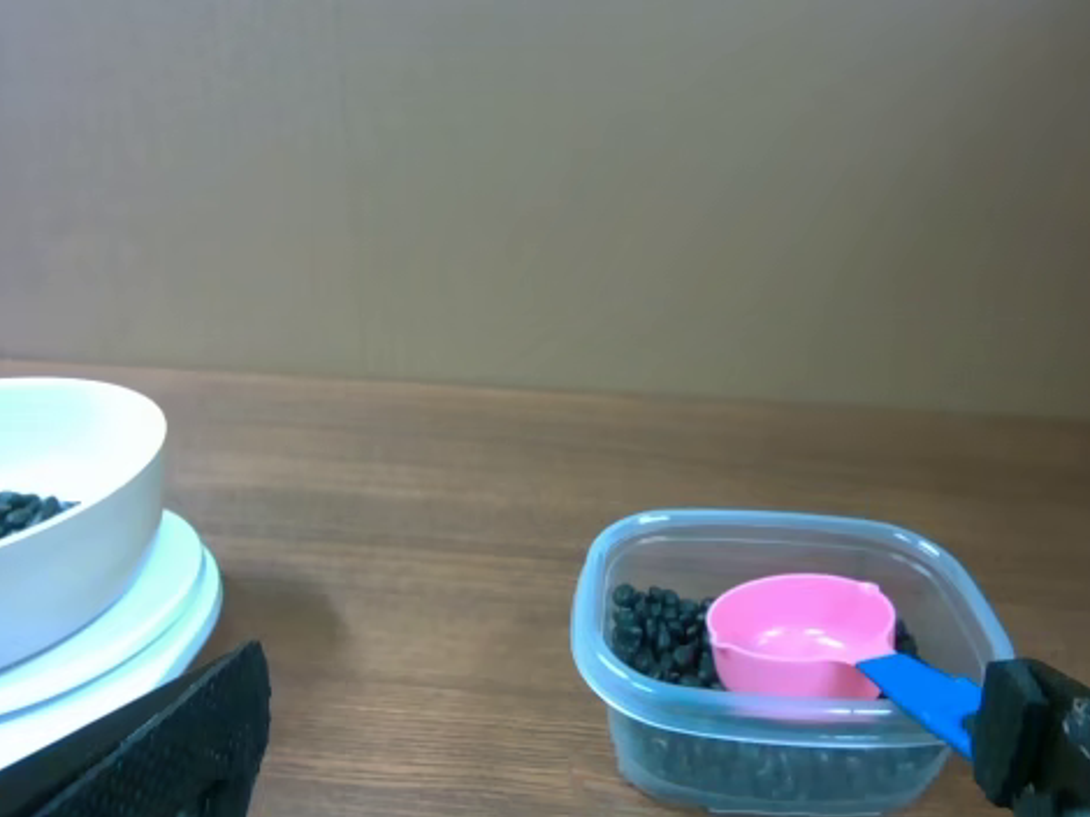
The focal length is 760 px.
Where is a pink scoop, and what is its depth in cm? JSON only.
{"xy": [798, 625], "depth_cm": 32.2}
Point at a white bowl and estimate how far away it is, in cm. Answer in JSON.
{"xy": [31, 437], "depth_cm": 36.1}
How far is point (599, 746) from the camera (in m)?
0.312
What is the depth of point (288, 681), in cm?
33.2
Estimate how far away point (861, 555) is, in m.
0.336
